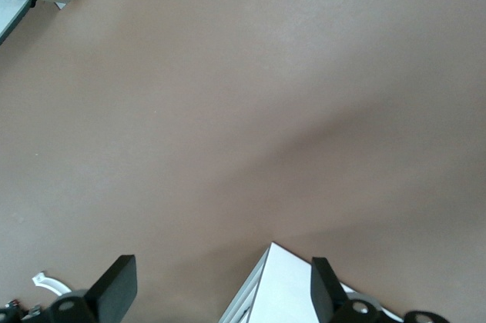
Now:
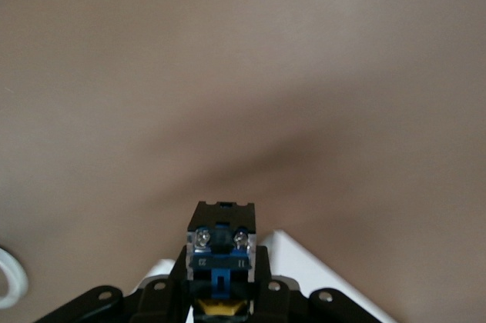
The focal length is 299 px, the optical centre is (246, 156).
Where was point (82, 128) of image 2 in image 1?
[94, 177]
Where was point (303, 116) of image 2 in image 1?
[270, 140]
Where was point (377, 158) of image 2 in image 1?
[347, 168]
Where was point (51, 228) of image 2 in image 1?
[89, 261]
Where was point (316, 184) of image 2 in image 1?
[296, 199]
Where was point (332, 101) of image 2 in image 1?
[292, 123]
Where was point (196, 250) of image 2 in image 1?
moved
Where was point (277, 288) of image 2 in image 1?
on the gripper
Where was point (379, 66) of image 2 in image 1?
[328, 85]
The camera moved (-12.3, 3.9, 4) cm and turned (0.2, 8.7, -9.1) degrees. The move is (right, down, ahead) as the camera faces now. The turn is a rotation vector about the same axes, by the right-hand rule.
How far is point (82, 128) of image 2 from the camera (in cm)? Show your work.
In image 1: (94, 177)
Lens distortion: small
Corrected for the turn = (94, 177) rotated by (-0.2, -8.7, 9.1) degrees = (30, 150)
Shift in x = 30 - 82 = -52 px
Pixels from centre = 30 - 246 = -216 px
Depth = (focal length * move right - pixels from centre * move ahead) / shift = (299 * (-12.3) - (-216) * 4) / (-52) = (-3677.7 - (-864)) / (-52) = -2813.7 / (-52) = 54.1 cm
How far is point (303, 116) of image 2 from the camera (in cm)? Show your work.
In image 1: (270, 140)
Lens distortion: small
Corrected for the turn = (270, 140) rotated by (-0.2, -8.7, 9.1) degrees = (227, 141)
Shift in x = 227 - 303 = -76 px
Pixels from centre = 227 - 246 = -19 px
Depth = (focal length * move right - pixels from centre * move ahead) / shift = (299 * (-12.3) - (-19) * 4) / (-76) = (-3677.7 - (-76)) / (-76) = -3601.7 / (-76) = 47.4 cm
